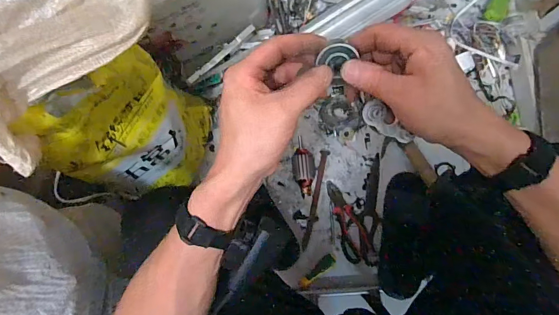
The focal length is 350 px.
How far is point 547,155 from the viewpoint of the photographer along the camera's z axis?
0.936ft

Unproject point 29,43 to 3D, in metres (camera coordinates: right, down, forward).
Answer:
(-0.205, -0.094, 0.286)

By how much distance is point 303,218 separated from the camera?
0.86 metres

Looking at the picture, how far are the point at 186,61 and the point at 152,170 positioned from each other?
0.28 metres

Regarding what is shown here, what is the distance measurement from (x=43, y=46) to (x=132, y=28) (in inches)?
2.94

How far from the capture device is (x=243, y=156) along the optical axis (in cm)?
28.1

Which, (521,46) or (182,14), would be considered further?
(521,46)

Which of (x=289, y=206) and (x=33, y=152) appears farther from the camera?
(x=289, y=206)

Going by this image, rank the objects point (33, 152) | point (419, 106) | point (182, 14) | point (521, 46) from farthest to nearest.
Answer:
1. point (521, 46)
2. point (182, 14)
3. point (33, 152)
4. point (419, 106)

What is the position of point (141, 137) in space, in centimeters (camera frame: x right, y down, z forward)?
(-23.5, -3.5, 59.3)

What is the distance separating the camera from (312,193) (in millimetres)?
866

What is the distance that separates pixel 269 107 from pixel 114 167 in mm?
429

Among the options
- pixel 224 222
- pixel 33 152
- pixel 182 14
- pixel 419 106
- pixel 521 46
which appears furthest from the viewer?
pixel 521 46

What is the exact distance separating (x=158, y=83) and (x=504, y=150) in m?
0.49

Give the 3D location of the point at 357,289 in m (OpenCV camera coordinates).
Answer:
(0.183, 0.311, 0.823)

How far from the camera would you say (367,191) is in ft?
2.81

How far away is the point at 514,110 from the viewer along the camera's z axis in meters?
0.83

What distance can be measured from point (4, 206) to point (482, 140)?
0.44 metres

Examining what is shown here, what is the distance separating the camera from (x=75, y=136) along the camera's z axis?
0.48 metres

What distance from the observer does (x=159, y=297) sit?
0.33 metres

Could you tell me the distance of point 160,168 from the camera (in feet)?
2.26

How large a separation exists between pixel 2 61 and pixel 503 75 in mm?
960

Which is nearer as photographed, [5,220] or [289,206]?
[5,220]
